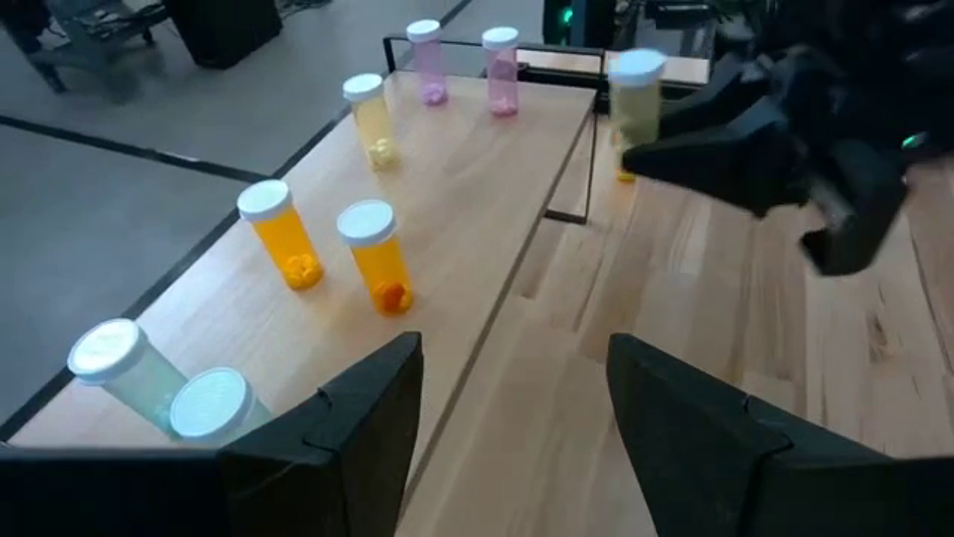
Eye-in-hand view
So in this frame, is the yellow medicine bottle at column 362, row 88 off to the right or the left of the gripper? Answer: left
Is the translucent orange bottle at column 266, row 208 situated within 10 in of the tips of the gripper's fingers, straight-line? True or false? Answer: true
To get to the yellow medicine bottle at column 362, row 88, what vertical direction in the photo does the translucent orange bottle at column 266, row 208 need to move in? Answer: up
